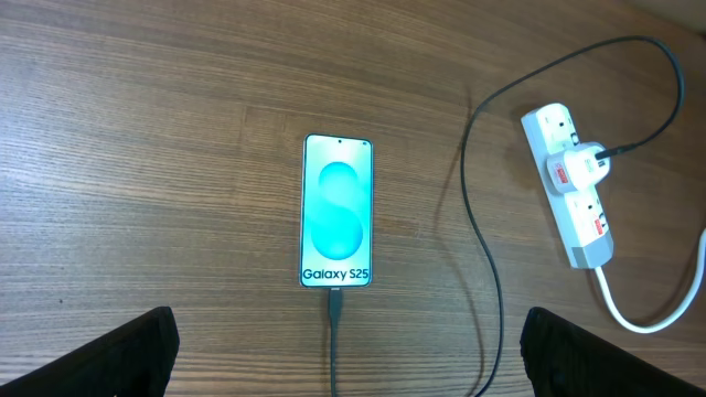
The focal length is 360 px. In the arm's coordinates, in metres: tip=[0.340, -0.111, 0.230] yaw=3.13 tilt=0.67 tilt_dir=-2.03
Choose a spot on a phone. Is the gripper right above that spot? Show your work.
Phone: pixel (337, 171)
Going straight down, the gripper lands at: (262, 271)
Offset right in the picture ~ 0.065 m
Offset up in the picture ~ 0.096 m
Picture right, in the arm's axes = (cos(yaw), sin(yaw)) = (cos(3.13), sin(3.13)) = (-1.000, 0.012)
Picture up, in the arm's axes = (-sin(yaw), cos(yaw)) = (-0.012, -1.000)
Move = offset right * picture right + offset up * picture up = 0.065 * (-1.000, 0.012) + 0.096 * (-0.012, -1.000) = (-0.066, -0.095) m
Goal = tip + move = (0.340, -0.111) + (-0.066, -0.095) = (0.274, -0.206) m
Length of the move = sqrt((-0.066)**2 + (-0.095)**2) = 0.116 m
Lined up (within 0.02 m)? 0.116 >= 0.02, so no
